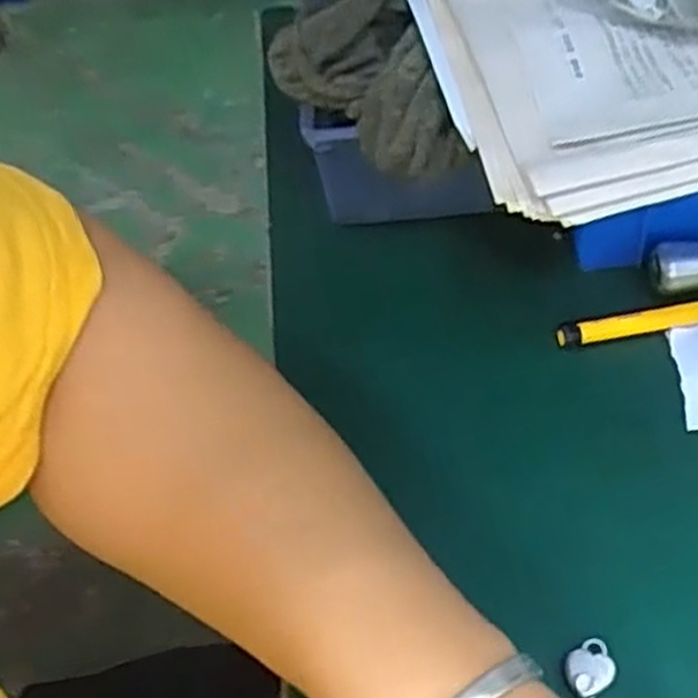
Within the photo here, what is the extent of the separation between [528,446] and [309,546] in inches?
5.10

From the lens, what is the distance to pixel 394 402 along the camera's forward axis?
1.140ft

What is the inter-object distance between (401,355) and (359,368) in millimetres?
18

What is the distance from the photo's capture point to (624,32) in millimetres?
323

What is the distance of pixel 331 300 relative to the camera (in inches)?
15.02

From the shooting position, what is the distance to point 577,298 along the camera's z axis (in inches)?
14.27

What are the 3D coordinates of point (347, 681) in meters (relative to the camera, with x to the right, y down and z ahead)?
(0.000, 0.081, 0.206)

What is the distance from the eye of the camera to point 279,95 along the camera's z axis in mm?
399

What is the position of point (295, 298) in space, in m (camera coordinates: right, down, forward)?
(-0.019, -0.018, 0.374)

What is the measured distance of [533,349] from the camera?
1.165ft

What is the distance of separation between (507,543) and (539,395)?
0.220 feet

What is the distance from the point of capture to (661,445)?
32.0 centimetres

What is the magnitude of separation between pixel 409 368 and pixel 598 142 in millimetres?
118

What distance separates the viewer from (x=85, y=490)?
26.6cm

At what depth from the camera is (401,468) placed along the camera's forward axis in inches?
12.90

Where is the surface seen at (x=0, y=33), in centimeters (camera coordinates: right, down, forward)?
(-78.3, -71.3, 241.4)

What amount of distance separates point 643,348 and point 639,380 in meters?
0.017
